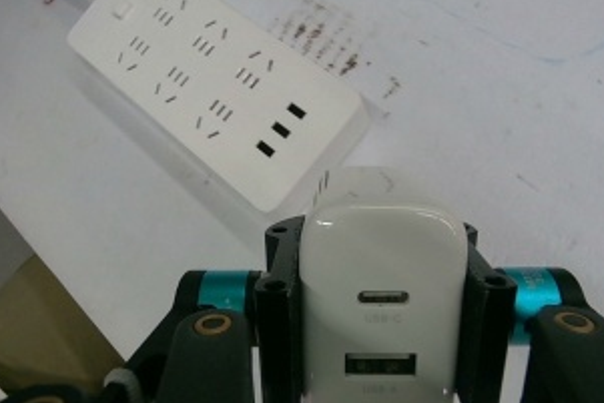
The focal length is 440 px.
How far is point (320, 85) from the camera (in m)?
0.248
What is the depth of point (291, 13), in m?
0.298
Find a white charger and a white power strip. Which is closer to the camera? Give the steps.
White charger: pixel (384, 243), depth ≈ 8.0 cm
White power strip: pixel (257, 111), depth ≈ 25.5 cm
Compare the depths: 8.0 < 25.5
Answer: white charger
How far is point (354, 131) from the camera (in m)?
0.253
